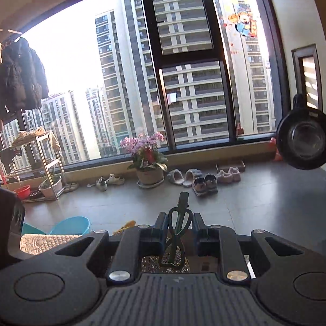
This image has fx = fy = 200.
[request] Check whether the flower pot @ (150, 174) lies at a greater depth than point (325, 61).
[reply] yes
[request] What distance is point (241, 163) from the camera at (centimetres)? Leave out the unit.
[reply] 186.0
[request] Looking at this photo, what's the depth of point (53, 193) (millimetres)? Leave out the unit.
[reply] 2025
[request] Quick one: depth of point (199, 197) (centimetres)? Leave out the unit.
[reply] 153.0
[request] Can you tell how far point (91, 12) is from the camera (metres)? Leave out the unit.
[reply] 1.669
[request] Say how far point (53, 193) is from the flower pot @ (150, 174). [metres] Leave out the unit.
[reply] 1.183
